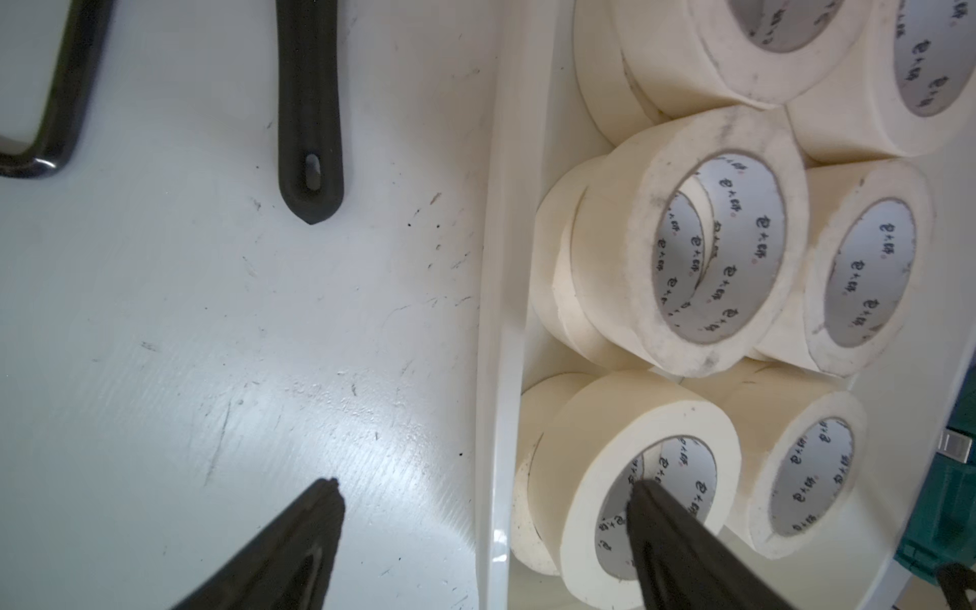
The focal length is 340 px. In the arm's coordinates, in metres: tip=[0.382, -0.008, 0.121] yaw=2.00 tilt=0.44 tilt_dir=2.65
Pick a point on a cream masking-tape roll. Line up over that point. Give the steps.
Cream masking-tape roll: pixel (635, 428)
Spot straight below the gripper: (418, 358)
Offset right in the picture ≈ 0.086 m
Offset up in the picture ≈ -0.017 m
Picture right, in the arm's axes = (cos(yaw), sin(yaw)) = (cos(2.00), sin(2.00)) = (-0.416, 0.909)
Picture up, in the arm's axes = (-sin(yaw), cos(yaw)) = (-0.909, -0.416)
Move = offset right × picture right + offset up × picture up = 0.086 × (-0.416, 0.909) + (-0.017) × (-0.909, -0.416) = (-0.020, 0.085) m
Goal = tip + move = (0.382, -0.008) + (-0.020, 0.085) = (0.362, 0.077) m
Distance to move = √((-0.020)² + 0.085²) = 0.087 m
Lined up to begin with (within 0.02 m)? 0.087 ≥ 0.02, so no
